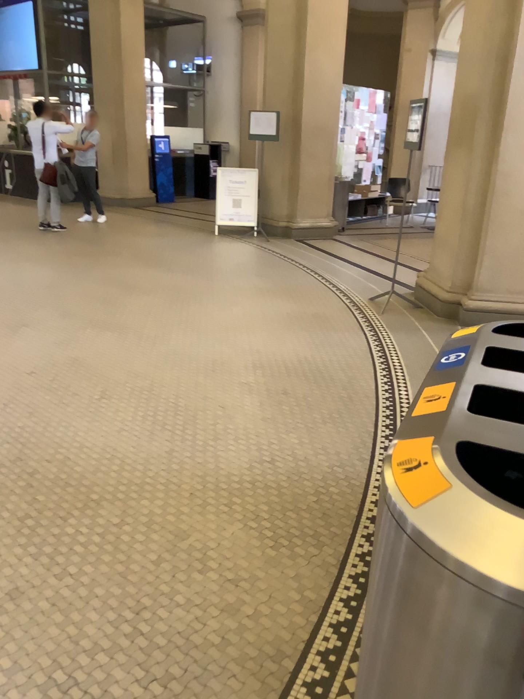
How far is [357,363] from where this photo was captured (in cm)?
405

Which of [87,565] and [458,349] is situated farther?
[87,565]

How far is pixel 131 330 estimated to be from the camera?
14.9 feet

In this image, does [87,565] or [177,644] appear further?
[87,565]

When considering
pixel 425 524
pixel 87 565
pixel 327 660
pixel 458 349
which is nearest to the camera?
pixel 425 524

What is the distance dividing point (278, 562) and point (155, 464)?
863mm

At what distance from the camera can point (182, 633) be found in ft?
6.01

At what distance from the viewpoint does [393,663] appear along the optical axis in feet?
2.98

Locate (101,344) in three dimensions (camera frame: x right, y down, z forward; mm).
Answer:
(-1194, -25, 4250)

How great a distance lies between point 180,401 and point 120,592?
1.52m

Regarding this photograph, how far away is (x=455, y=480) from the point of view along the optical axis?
2.88ft

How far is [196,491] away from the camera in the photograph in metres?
2.57

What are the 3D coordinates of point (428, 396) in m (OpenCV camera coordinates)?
(0.33, 0.10, 1.16)

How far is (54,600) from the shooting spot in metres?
1.94

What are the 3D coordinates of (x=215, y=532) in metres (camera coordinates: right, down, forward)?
(-0.19, 0.74, 2.31)

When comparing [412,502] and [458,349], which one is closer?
[412,502]

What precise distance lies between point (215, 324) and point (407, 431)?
373 cm

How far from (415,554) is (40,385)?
124 inches

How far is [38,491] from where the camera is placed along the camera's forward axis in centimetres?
251

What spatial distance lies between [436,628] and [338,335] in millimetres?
3796

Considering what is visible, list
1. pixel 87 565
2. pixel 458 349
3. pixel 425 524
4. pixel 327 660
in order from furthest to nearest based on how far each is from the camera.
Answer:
pixel 87 565 → pixel 327 660 → pixel 458 349 → pixel 425 524

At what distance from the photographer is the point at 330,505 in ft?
8.18

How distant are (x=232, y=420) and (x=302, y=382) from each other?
70 cm
